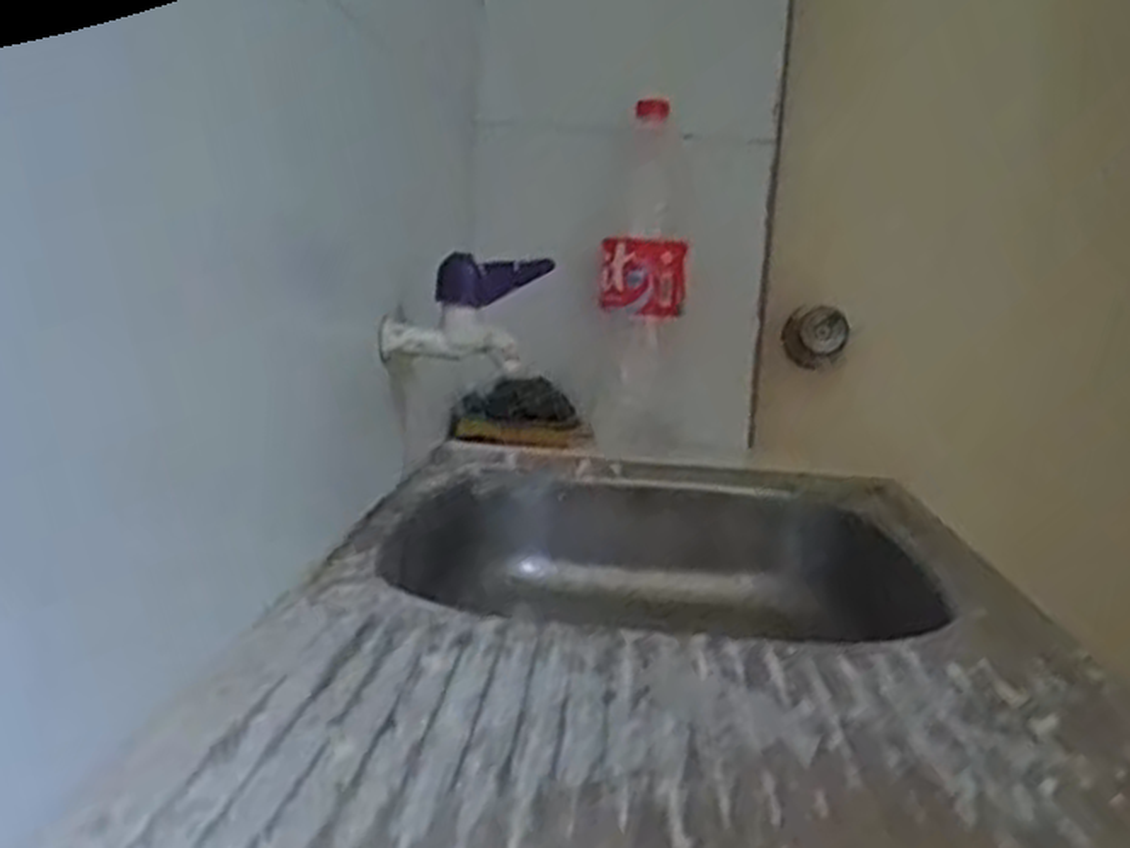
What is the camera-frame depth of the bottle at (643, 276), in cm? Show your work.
Edges: (654, 97), (630, 453)
Actual size parallel to the image plane ≈ 34.2 cm
Size in the image = √((654 − 630)² + (453 − 97)²) = 357 px
Focal length ≈ 1130 px
Distance = focal length × actual size / size in the image = 1130 × 34.2 / 357 = 108.3 cm
